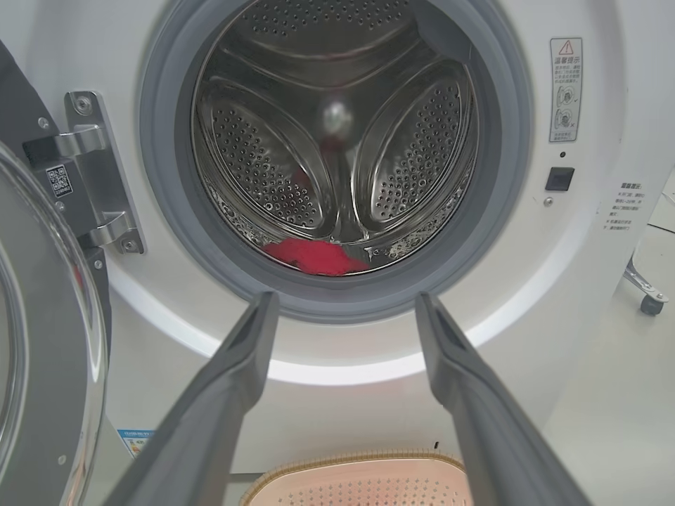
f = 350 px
* **camera-nearest of pixel [213, 283] and pixel [669, 292]:** pixel [213, 283]
* **pixel [395, 376] observed depth:** 38.0 cm
* **pixel [502, 223] depth value:** 30.7 cm
* **camera range to pixel [503, 240]:** 31.9 cm
* **estimated depth of pixel [196, 235]:** 31.7 cm
* **camera-to-pixel [196, 271] distance:** 33.6 cm
